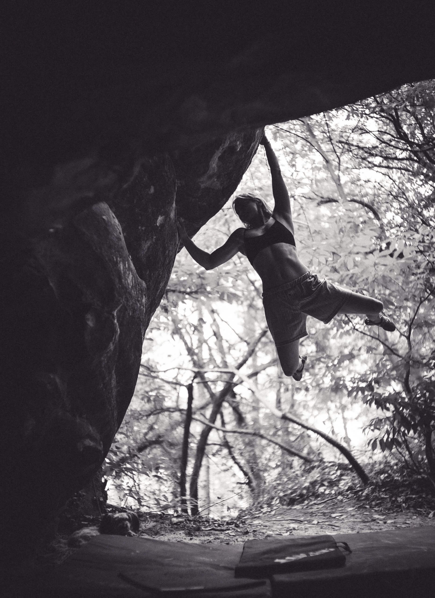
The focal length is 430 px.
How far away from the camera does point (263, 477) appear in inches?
365

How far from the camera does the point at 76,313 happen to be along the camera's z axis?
9.46 feet

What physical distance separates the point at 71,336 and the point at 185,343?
27.4ft

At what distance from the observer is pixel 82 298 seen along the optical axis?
2.91m

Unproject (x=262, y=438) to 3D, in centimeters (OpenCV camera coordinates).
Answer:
(103, 321, 995)

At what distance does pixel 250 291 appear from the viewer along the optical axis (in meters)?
11.3

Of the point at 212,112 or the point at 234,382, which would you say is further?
the point at 234,382

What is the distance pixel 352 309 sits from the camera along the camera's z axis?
428 centimetres

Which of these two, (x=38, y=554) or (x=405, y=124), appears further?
(x=405, y=124)

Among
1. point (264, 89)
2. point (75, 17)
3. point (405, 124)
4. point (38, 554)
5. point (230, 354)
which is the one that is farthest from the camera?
point (230, 354)

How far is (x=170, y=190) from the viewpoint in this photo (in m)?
4.07

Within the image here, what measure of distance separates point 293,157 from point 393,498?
5566mm

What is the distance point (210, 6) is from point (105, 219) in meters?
1.70

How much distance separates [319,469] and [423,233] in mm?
4622

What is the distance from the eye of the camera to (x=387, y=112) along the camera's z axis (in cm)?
549

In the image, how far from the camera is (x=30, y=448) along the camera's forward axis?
2672mm

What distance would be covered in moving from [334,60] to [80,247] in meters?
1.90

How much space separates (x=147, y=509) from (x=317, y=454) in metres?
4.01

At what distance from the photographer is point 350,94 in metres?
2.41

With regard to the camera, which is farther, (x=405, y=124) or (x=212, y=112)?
(x=405, y=124)

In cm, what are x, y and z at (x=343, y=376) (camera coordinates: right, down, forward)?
(181, 112, 625)

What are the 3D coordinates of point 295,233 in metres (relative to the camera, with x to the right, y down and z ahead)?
(1.37, -1.16, 7.60)

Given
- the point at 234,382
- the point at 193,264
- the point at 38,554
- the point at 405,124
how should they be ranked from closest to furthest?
the point at 38,554
the point at 405,124
the point at 193,264
the point at 234,382
